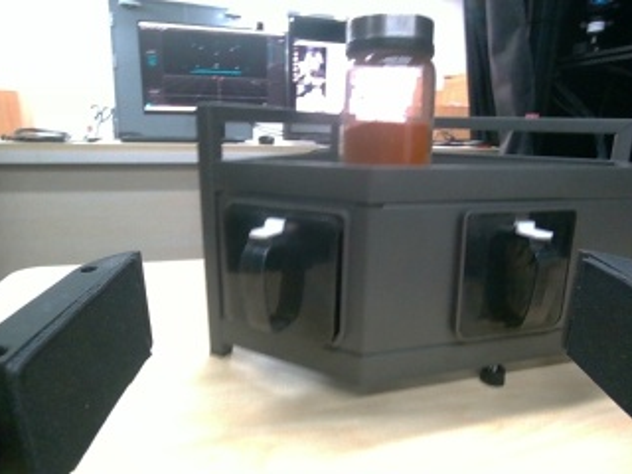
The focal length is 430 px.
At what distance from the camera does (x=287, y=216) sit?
0.209 metres

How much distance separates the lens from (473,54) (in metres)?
2.039

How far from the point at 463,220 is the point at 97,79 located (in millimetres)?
3946

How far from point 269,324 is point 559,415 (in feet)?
0.492

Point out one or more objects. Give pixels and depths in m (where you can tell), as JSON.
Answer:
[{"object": "glass jar", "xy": [388, 89]}, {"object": "dark grey angular tray", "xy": [427, 259], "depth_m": 0.207}]

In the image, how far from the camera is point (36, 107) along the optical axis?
11.121 feet

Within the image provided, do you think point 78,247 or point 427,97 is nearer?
point 427,97

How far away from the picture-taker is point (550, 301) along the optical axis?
219 millimetres

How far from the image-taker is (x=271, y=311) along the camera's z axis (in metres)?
0.196

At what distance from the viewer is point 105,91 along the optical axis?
348.4cm

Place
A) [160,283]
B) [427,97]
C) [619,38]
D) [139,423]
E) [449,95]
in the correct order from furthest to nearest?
[449,95] > [619,38] > [160,283] > [427,97] > [139,423]

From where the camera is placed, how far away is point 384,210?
0.193 metres

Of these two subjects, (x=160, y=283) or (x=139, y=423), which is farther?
(x=160, y=283)

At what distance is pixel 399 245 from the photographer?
20.0 centimetres

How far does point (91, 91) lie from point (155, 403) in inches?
153.87

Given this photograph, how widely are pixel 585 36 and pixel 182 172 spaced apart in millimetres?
1448

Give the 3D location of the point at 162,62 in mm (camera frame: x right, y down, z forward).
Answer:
(-637, -728, 1765)

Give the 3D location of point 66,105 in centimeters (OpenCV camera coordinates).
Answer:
(-203.7, -107.2, 344.0)
